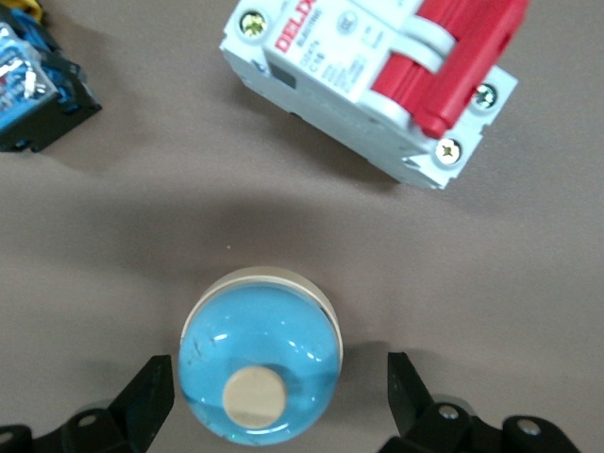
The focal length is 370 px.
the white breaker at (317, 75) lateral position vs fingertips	Right by 1.3cm
